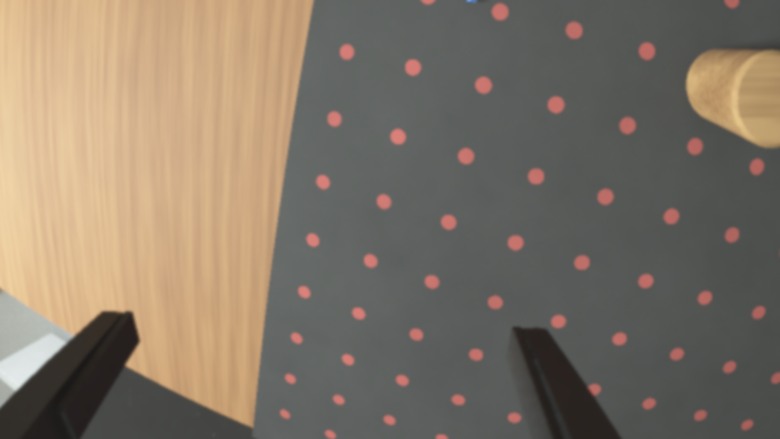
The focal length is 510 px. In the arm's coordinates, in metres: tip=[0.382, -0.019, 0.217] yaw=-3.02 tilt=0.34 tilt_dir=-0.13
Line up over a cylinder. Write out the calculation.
Cylinder: at (752, 93)
Spot straight below the gripper: (464, 162)
Gap right in the image ≈ 0.096 m
Gap up in the image ≈ 0.041 m
Image right, in the arm's axes = (cos(yaw), sin(yaw)) = (cos(-3.02), sin(-3.02)) = (-0.993, -0.121)
Image up, in the arm's axes = (-sin(yaw), cos(yaw)) = (0.121, -0.993)
Move = gap right × image right + gap up × image up = 0.096 × (-0.993, -0.121) + 0.041 × (0.121, -0.993) = (-0.090, -0.052) m
Target = tip + move = (0.382, -0.019) + (-0.090, -0.052) = (0.292, -0.071) m
Length of the move = √((-0.090)² + (-0.052)²) = 0.104 m
Already lined up (within 0.02 m)? 0.104 ≥ 0.02, so no
